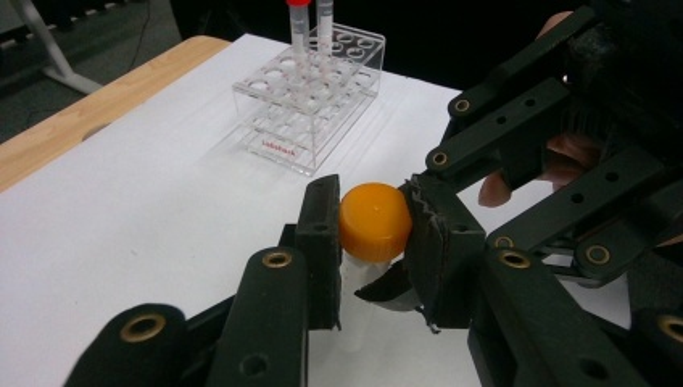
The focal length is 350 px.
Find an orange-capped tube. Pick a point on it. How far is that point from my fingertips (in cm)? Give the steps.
Where the fingertips would meet: at (371, 217), depth ~ 11.4 cm
Orange-capped tube: at (376, 223), depth ~ 8.8 cm
Ahead = object depth - fingertip depth = 8.8 - 11.4 = -2.6 cm
Right of the fingertips ~ -0.1 cm
Down from the fingertips ~ 0.0 cm
Total distance = sqrt(ahead**2 + right**2 + down**2) = sqrt((-2.6)**2 + (-0.1)**2 + 0.0**2) = 2.6 cm
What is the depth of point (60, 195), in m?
0.304
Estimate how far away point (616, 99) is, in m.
0.100
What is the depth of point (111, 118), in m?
0.408
